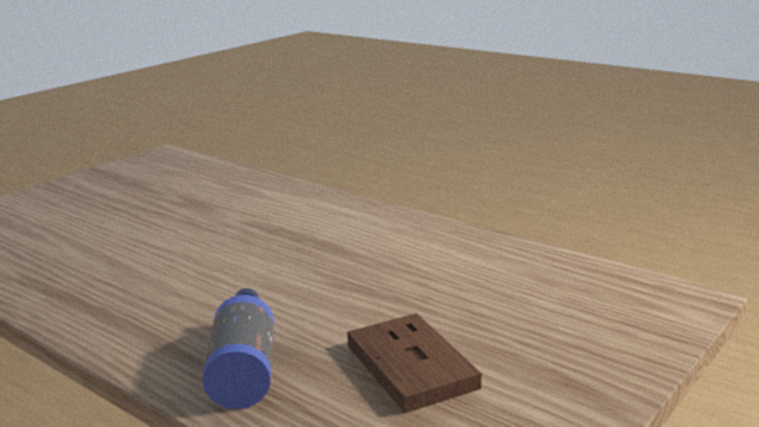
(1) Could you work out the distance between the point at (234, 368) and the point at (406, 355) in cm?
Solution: 18.4
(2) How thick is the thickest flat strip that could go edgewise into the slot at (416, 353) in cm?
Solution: 1.6
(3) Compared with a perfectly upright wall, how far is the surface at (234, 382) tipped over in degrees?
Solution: 0
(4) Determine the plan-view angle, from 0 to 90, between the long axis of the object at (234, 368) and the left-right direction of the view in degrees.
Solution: 85
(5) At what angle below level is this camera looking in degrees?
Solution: 22
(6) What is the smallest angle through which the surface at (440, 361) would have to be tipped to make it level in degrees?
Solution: 0
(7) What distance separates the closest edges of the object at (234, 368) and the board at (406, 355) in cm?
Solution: 8.2
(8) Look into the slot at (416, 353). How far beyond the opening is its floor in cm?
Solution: 0.5
